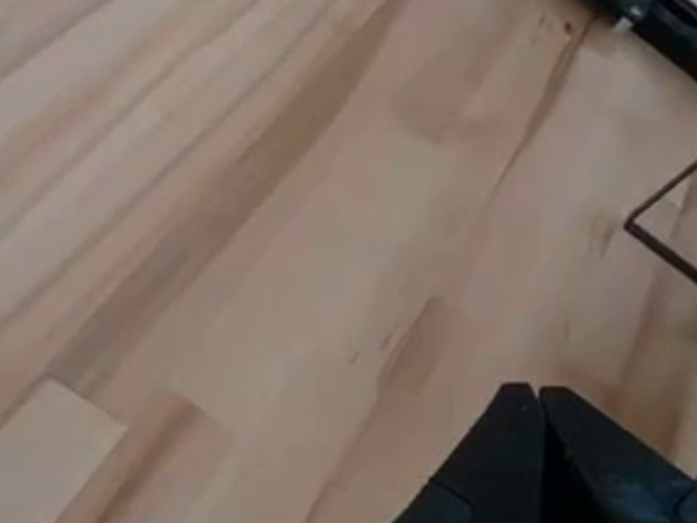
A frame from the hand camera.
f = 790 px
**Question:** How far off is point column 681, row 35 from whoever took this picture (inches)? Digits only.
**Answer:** 27.0

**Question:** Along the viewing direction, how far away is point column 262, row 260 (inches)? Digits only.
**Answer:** 17.9

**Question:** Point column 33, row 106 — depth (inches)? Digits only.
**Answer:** 17.9

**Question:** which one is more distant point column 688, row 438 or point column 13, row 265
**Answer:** point column 13, row 265

